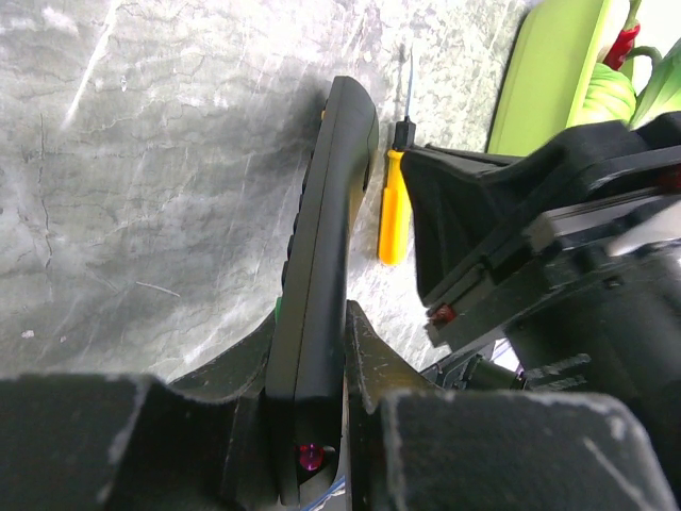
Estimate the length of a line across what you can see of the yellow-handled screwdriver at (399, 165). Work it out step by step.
Physical span ≈ 14.3 cm
Endpoints: (390, 264), (411, 51)
Apparent span = √((411 - 390)² + (264 - 51)²) = 214 px
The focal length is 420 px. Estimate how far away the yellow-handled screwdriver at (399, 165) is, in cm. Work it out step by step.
Distance = focal length × physical span / apparent span = 420 × 14.3 / 214 = 28.1 cm
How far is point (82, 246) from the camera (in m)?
0.14
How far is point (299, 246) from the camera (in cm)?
10.3
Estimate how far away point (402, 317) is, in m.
0.37
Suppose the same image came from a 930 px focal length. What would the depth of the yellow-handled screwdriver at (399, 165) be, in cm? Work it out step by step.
Distance = focal length × physical span / apparent span = 930 × 14.3 / 214 = 62.1 cm
